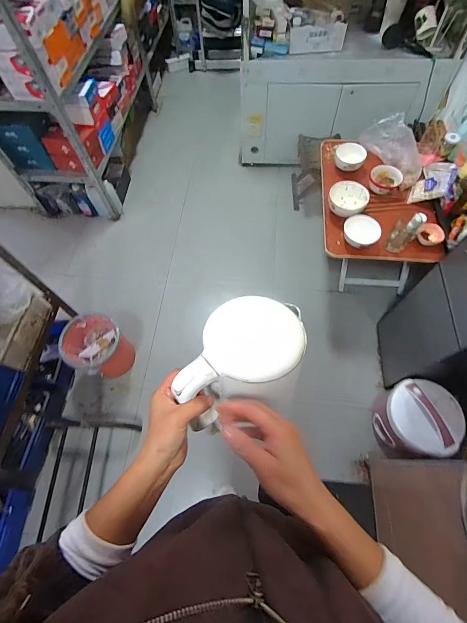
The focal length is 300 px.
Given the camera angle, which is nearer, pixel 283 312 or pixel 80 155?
pixel 283 312

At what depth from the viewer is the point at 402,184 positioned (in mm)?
1226

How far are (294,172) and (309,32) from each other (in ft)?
2.147

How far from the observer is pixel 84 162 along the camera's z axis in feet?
5.004

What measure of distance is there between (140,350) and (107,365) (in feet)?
0.525

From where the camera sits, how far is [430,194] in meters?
1.154

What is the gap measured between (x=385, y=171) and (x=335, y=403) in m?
1.018

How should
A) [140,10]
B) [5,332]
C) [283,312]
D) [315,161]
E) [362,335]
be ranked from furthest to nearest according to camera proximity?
[140,10], [315,161], [362,335], [5,332], [283,312]

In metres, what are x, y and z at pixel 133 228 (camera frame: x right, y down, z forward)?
(-0.595, -0.491, 1.767)

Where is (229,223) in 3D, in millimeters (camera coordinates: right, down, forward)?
(-22, -545, 1841)

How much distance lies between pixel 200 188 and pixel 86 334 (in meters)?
1.218

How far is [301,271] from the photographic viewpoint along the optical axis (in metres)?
1.619

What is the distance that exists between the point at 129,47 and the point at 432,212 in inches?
80.00

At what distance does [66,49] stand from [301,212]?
136.0cm

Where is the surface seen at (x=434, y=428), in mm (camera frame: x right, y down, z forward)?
(686, 398, 1013)

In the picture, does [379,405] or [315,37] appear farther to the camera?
[315,37]

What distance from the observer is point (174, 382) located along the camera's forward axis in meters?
0.340

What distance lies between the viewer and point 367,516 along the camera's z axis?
43.73 inches

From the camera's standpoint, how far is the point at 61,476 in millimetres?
1198

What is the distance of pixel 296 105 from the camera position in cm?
167.8

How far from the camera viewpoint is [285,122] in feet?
5.734

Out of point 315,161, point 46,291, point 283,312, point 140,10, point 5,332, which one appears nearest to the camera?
point 283,312

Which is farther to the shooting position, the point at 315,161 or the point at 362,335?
the point at 315,161
